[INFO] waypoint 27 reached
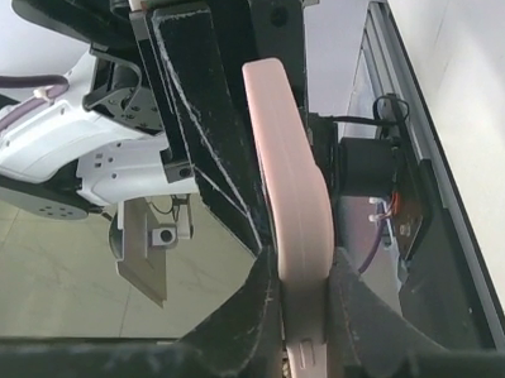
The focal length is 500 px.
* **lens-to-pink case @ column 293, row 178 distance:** 115mm
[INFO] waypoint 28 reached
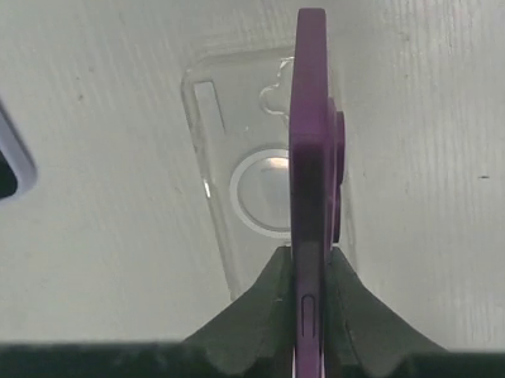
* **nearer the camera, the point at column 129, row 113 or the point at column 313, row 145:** the point at column 313, row 145
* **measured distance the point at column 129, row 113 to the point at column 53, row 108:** 41mm
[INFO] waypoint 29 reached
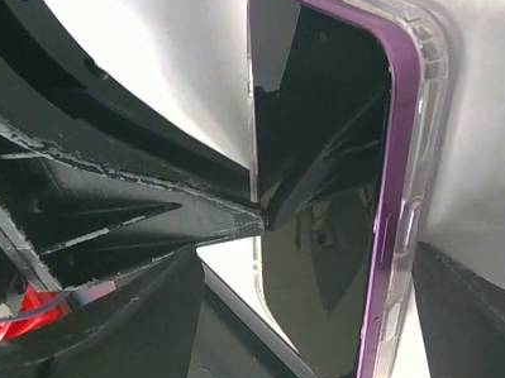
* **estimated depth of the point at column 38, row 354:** 74mm
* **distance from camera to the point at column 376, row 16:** 114mm
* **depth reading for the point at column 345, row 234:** 149mm
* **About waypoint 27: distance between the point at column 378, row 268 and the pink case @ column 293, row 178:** 494mm
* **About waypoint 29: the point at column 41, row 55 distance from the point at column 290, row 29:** 81mm
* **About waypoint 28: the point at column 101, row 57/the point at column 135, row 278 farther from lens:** the point at column 135, row 278
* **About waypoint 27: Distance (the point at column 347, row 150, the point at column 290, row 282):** 387mm
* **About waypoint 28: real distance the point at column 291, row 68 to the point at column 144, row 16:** 74mm
